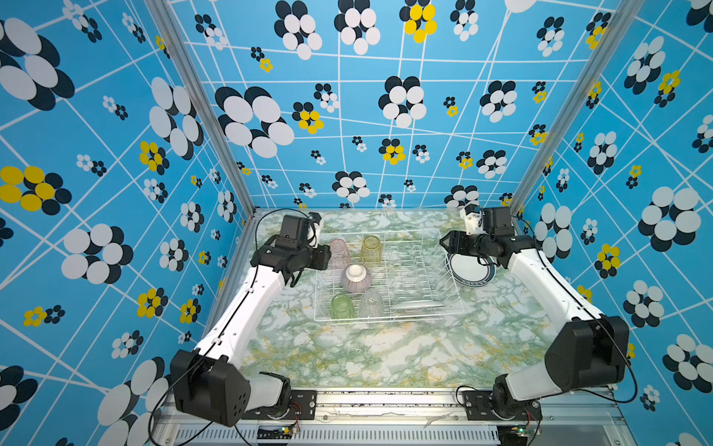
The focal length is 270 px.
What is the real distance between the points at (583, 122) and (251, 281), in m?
1.057
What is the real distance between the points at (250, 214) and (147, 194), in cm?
56.1
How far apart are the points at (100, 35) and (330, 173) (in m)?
0.704
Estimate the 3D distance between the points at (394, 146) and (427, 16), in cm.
39.5
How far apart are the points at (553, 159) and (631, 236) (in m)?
0.413
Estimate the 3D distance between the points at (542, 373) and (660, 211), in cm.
48.7
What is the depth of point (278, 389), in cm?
64.2
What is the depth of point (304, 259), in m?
0.650
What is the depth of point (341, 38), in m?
0.778
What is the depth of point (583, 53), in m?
0.786
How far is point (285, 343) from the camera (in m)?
0.865
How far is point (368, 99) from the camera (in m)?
0.903
